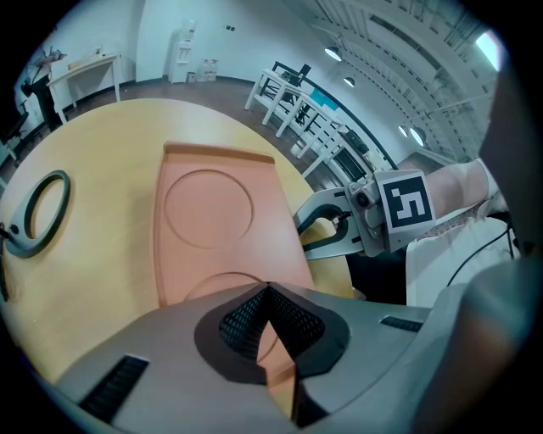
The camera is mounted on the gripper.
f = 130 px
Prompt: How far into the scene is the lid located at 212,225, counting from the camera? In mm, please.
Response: About 126 millimetres.

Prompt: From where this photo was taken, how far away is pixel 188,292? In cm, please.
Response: About 9.7 centimetres.

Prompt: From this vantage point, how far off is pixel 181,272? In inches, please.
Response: About 4.0 inches.

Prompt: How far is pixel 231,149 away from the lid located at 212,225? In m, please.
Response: About 0.105 metres.

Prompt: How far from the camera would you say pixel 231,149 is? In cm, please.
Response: About 15.8 centimetres.

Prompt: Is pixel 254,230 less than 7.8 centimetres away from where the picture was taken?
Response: No.

